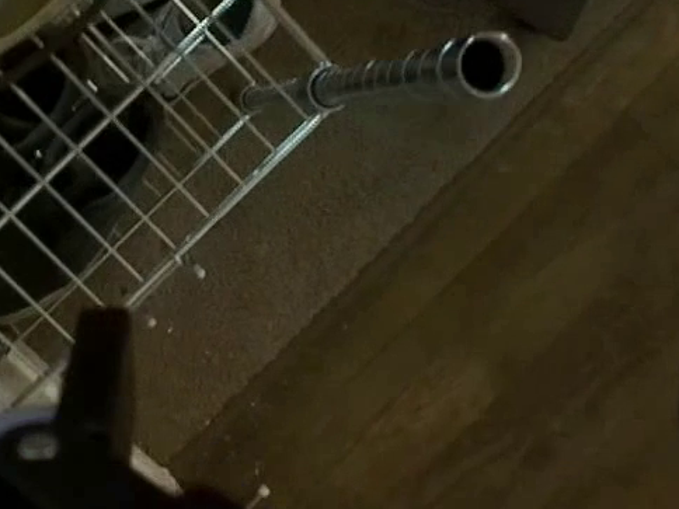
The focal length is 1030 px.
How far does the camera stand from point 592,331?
5.030ft

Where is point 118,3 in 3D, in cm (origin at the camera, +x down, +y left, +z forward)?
(-29.1, 25.6, 116.9)

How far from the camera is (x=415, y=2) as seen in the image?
1353 mm

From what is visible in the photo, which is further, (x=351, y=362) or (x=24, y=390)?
(x=351, y=362)

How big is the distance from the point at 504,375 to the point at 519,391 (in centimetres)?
3.7

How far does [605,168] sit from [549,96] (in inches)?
5.18

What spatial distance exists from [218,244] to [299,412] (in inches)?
10.74

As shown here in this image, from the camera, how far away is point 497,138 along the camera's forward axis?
1.450 meters

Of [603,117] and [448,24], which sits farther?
[603,117]

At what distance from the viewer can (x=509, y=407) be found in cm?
153.7

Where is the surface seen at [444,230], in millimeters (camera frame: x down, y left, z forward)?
(-33, -142, 1459)

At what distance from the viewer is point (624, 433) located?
5.190ft

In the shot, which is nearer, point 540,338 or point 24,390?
point 24,390

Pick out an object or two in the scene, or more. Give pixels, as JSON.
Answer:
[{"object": "wire shelf", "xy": [284, 139]}]

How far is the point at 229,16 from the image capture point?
121.0 cm

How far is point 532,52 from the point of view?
4.741 ft

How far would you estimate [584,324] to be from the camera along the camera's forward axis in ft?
5.016

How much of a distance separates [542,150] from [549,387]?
34.7cm
